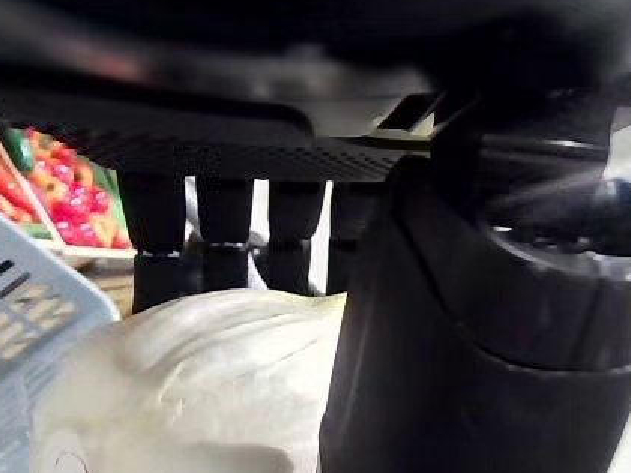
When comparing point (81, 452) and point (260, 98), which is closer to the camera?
point (260, 98)

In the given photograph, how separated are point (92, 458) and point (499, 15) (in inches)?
3.54

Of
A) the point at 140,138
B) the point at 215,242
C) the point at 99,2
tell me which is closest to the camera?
the point at 99,2

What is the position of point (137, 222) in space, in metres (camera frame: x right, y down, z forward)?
(-0.054, -0.004, 0.131)

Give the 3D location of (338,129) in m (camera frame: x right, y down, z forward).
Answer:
(0.003, -0.015, 0.064)

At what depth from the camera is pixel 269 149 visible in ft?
0.26

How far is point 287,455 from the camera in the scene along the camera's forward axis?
76 mm

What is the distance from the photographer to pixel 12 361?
0.34 meters

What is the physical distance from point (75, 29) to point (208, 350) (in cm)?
5.8

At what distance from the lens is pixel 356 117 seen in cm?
6.0

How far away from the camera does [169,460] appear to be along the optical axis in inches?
2.88

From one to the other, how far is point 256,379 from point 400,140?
1.99 inches

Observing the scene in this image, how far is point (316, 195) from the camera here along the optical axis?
133mm

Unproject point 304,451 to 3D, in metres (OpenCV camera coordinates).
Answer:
(-0.002, 0.039, 0.077)

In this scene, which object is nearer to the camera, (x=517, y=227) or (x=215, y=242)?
(x=517, y=227)

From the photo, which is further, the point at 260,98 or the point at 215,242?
the point at 215,242

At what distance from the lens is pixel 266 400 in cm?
8.0

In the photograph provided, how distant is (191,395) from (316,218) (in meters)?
0.08

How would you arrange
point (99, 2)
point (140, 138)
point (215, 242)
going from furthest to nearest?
point (215, 242) > point (140, 138) > point (99, 2)

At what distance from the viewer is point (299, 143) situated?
6.7 cm

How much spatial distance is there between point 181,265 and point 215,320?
0.05 m

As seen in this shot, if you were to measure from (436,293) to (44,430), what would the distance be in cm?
8.5

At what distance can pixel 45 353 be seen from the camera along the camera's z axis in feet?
1.13
